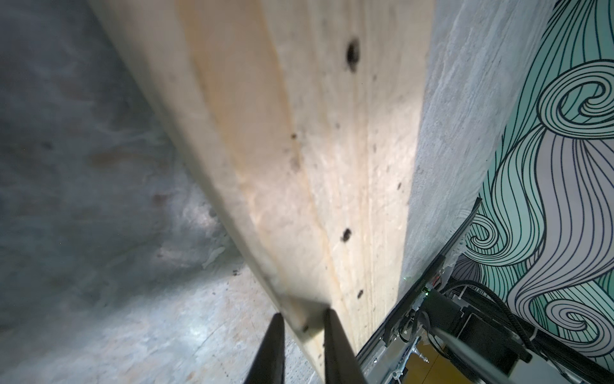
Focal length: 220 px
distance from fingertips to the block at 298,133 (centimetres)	8
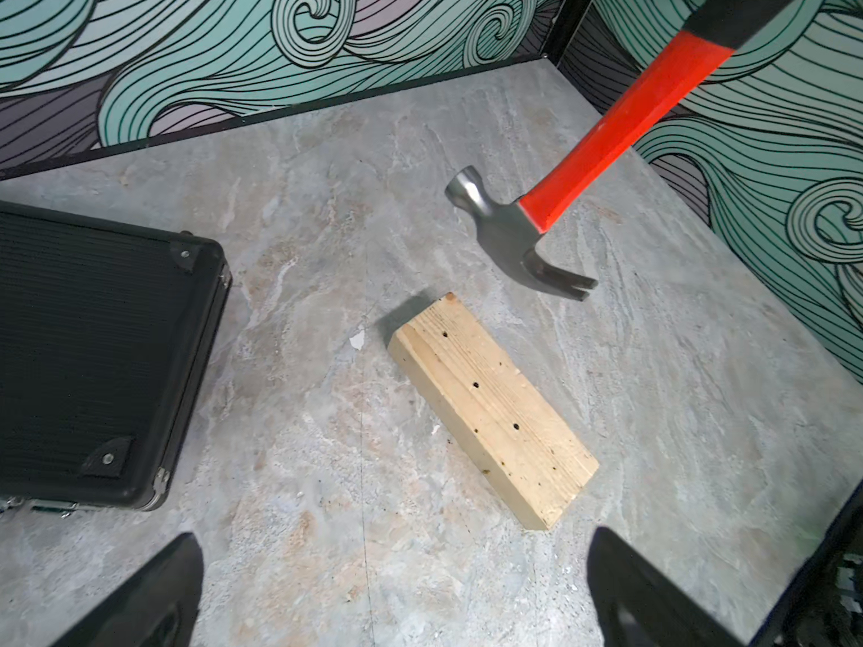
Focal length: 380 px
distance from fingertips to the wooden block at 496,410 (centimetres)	26
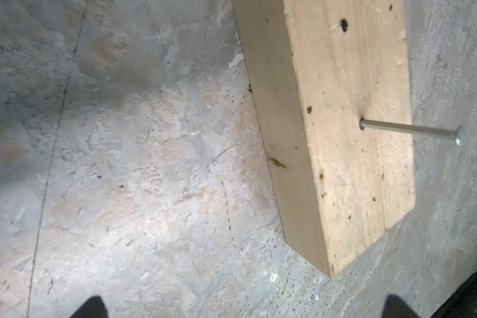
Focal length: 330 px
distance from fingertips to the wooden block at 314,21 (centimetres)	10
